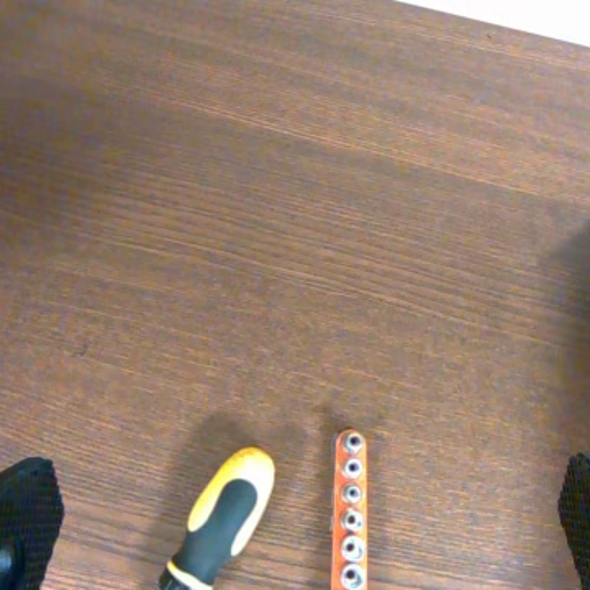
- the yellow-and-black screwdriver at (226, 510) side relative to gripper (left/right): left
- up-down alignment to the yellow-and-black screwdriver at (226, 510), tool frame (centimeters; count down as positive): 13
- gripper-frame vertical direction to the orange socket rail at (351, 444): down
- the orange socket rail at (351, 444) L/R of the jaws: right
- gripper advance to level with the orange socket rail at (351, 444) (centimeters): 14
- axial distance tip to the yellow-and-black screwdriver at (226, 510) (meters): 0.11
